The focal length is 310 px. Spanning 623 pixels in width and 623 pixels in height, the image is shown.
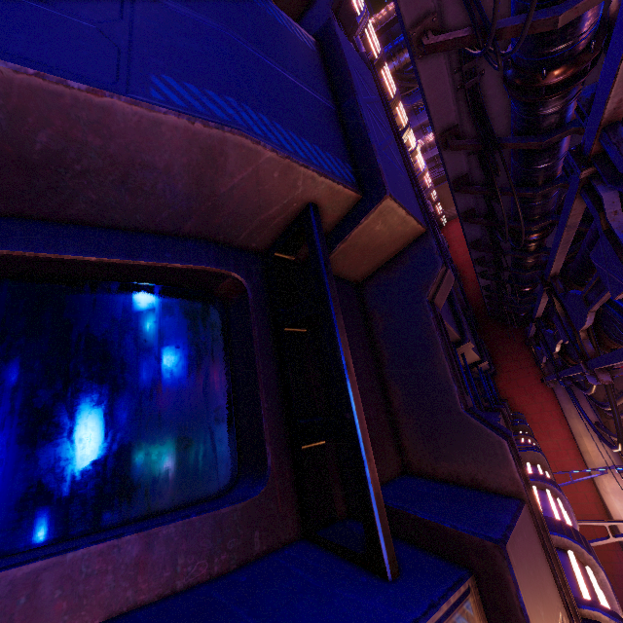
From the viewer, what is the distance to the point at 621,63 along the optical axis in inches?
98.8

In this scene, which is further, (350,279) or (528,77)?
(528,77)

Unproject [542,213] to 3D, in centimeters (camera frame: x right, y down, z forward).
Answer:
(524, -222, 706)

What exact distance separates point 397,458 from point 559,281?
761cm

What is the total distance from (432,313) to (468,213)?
7.47m

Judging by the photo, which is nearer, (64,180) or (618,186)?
(64,180)

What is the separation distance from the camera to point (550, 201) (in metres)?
6.66

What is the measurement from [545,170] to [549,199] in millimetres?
1204

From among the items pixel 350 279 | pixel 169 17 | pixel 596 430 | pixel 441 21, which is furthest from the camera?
pixel 596 430

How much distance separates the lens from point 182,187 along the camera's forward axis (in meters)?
1.32

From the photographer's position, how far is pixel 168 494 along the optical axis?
1278 millimetres

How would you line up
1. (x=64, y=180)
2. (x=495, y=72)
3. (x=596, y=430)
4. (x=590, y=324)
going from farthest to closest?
(x=596, y=430), (x=590, y=324), (x=495, y=72), (x=64, y=180)

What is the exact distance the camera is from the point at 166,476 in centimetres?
130

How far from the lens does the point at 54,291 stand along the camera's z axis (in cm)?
136

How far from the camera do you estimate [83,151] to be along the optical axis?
1.12 meters

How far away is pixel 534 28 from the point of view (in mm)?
3352

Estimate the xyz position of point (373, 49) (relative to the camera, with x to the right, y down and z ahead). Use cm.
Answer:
(215, -913, 1084)

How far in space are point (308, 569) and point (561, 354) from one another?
13540mm

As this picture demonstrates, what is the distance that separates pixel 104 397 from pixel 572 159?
5.12 metres

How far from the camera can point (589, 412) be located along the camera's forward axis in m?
13.6

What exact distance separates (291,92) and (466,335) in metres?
5.81

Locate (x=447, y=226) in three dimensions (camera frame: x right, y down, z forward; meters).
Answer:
(9.74, -6.11, 22.34)

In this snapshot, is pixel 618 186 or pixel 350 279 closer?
pixel 350 279
